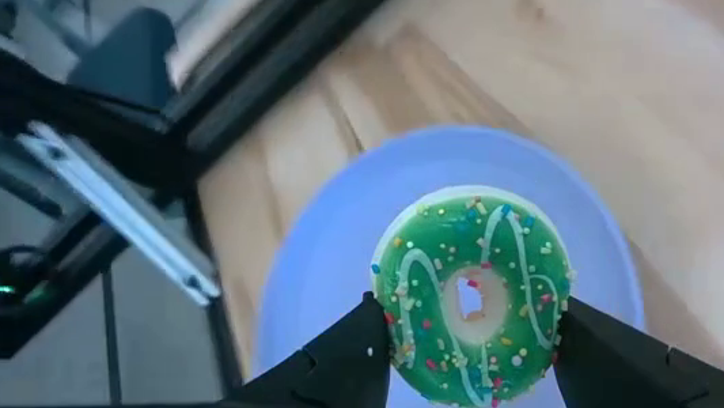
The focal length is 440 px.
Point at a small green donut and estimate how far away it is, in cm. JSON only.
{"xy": [473, 238], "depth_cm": 9.4}
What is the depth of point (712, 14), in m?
0.20
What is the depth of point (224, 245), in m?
0.32
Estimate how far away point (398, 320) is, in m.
0.09
